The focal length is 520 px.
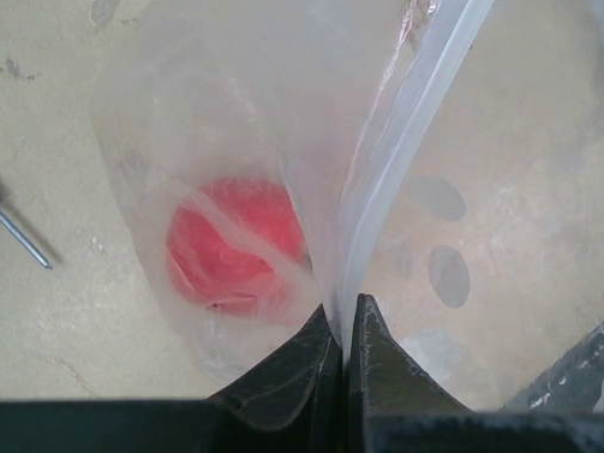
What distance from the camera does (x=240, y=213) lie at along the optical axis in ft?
1.065

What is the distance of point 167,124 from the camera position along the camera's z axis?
1.089 ft

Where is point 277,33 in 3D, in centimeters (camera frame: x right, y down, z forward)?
(-1.4, -12.2, 33.0)

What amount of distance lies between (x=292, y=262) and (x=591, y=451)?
29.1 centimetres

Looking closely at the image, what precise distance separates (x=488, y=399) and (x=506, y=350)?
0.125ft

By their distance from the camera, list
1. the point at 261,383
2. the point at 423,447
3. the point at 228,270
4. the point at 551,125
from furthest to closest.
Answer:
the point at 551,125, the point at 228,270, the point at 261,383, the point at 423,447

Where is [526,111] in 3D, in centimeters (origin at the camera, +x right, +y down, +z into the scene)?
(15.9, -8.2, 34.8)

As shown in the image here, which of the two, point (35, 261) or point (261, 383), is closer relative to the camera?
point (261, 383)

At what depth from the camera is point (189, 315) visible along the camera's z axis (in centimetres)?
34.1

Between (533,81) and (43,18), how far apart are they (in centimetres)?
31.5

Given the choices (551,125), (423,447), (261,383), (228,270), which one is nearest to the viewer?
(423,447)

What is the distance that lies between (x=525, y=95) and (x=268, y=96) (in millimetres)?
179

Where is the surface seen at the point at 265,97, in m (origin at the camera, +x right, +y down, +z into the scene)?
(-0.022, -0.081, 0.331)

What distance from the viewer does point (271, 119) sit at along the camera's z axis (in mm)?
331

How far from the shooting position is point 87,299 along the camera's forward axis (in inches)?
13.38

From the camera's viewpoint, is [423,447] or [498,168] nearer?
[423,447]

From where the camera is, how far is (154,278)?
34.0cm

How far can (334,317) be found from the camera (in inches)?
4.65

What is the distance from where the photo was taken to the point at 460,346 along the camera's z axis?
0.359 m

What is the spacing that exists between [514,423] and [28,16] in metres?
0.365

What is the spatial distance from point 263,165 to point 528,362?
0.780ft

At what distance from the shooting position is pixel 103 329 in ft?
1.122
